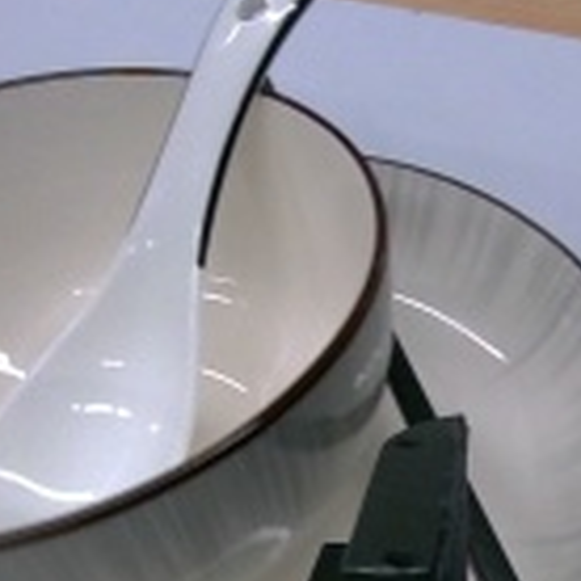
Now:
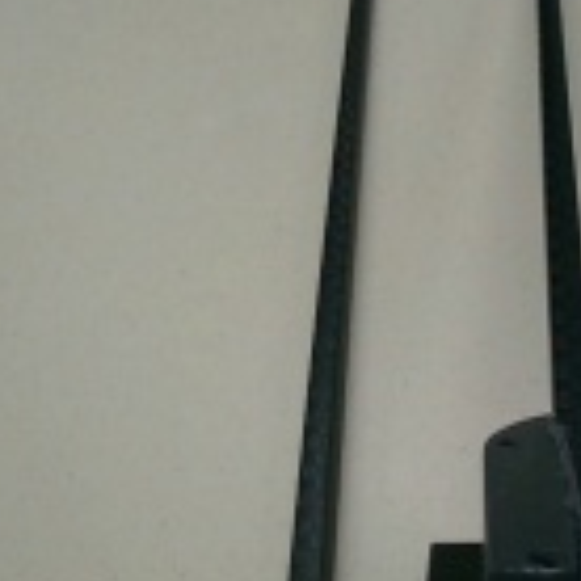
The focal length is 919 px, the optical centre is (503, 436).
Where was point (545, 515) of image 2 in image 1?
on the gripper
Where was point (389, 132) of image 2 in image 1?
out of view
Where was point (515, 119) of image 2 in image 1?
out of view
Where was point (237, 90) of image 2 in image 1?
out of view
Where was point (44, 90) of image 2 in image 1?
out of view
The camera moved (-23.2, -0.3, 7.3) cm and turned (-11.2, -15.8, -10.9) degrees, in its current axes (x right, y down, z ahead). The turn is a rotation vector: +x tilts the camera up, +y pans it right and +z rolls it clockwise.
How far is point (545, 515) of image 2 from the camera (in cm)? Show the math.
In image 1: it moves with the camera, so can't triangulate
Depth by eye ≈ 8.3 cm
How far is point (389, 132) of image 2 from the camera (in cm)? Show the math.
In image 1: out of view, so can't triangulate
Depth by eye ≈ 19.1 cm
